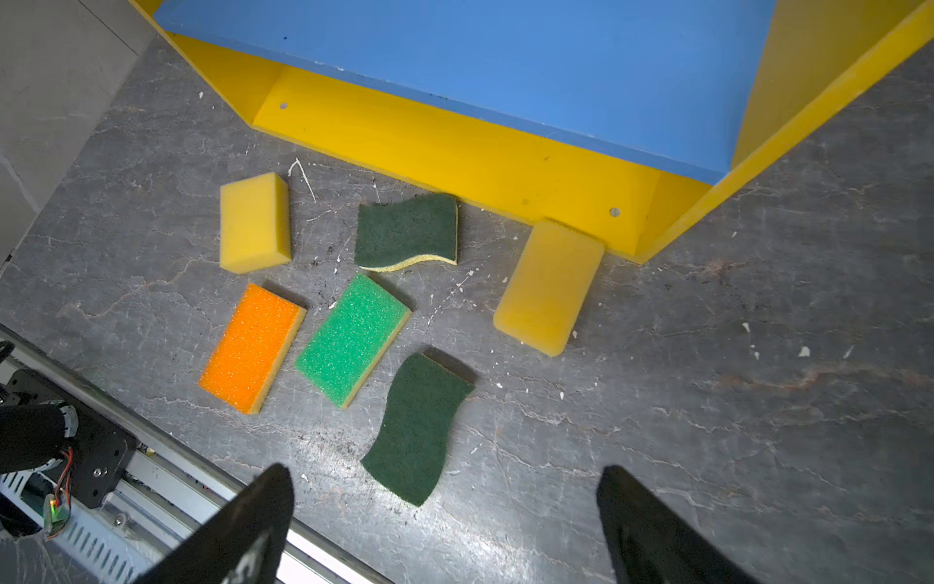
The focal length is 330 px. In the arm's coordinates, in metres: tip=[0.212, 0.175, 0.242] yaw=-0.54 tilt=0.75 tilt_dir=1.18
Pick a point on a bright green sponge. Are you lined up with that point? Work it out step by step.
Bright green sponge: at (345, 349)
Where the gripper would land if it went straight down: (478, 415)
Error right in the picture ≈ -0.131 m
Error up in the picture ≈ 0.060 m
Picture right, in the arm's axes = (cos(yaw), sin(yaw)) = (cos(-0.54), sin(-0.54)) = (0.858, -0.514)
Picture up, in the arm's axes = (-sin(yaw), cos(yaw)) = (0.514, 0.858)
Move = error right × picture right + error up × picture up = -0.131 × (0.858, -0.514) + 0.060 × (0.514, 0.858) = (-0.082, 0.119) m
Goal = tip + move = (0.212, 0.175) + (-0.082, 0.119) = (0.130, 0.294) m
Distance to move = √((-0.082)² + 0.119²) = 0.145 m
Lined up (within 0.02 m)? 0.145 ≥ 0.02, so no
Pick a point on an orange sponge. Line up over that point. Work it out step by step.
Orange sponge: at (244, 363)
Where the gripper would land if it went straight down: (478, 415)
Error right in the picture ≈ -0.242 m
Error up in the picture ≈ 0.050 m
Picture right, in the arm's axes = (cos(yaw), sin(yaw)) = (cos(-0.54), sin(-0.54)) = (0.858, -0.514)
Picture up, in the arm's axes = (-sin(yaw), cos(yaw)) = (0.514, 0.858)
Move = error right × picture right + error up × picture up = -0.242 × (0.858, -0.514) + 0.050 × (0.514, 0.858) = (-0.182, 0.167) m
Goal = tip + move = (0.212, 0.175) + (-0.182, 0.167) = (0.030, 0.342) m
Distance to move = √((-0.182)² + 0.167²) = 0.247 m
Lined up before the move (within 0.02 m)? 0.247 ≥ 0.02, so no
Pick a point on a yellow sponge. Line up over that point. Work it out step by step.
Yellow sponge: at (552, 276)
Where the gripper would land if it went straight down: (478, 415)
Error right in the picture ≈ 0.077 m
Error up in the picture ≈ 0.119 m
Picture right, in the arm's axes = (cos(yaw), sin(yaw)) = (cos(-0.54), sin(-0.54)) = (0.858, -0.514)
Picture up, in the arm's axes = (-sin(yaw), cos(yaw)) = (0.514, 0.858)
Move = error right × picture right + error up × picture up = 0.077 × (0.858, -0.514) + 0.119 × (0.514, 0.858) = (0.127, 0.063) m
Goal = tip + move = (0.212, 0.175) + (0.127, 0.063) = (0.339, 0.238) m
Distance to move = √(0.127² + 0.063²) = 0.142 m
Lined up before the move (within 0.02 m)? 0.142 ≥ 0.02, so no
